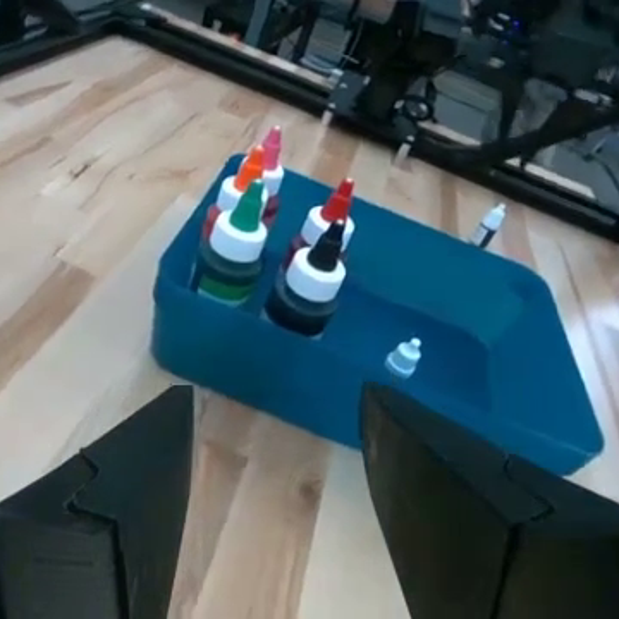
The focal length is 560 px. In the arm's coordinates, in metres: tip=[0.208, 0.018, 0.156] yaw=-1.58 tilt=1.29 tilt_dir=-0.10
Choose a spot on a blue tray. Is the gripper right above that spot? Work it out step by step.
Blue tray: pixel (458, 298)
Going straight down, the gripper lands: below the image
Error right in the image: about 0.215 m
Error up in the image: about 0.290 m
Image right, in the arm's axes = (cos(yaw), sin(yaw)) = (cos(-1.58), sin(-1.58)) = (-0.009, -1.000)
Image up, in the arm's axes = (-sin(yaw), cos(yaw)) = (1.000, -0.009)
Move = error right * image right + error up * image up = 0.215 * (-0.009, -1.000) + 0.290 * (1.000, -0.009) = (0.288, -0.218) m
New position = tip + move = (0.208, 0.018) + (0.288, -0.218) = (0.496, -0.200) m
Distance to move = sqrt(0.288^2 + (-0.218)^2) = 0.361 m
Lined up (within 0.02 m)? 0.361 >= 0.02, so no
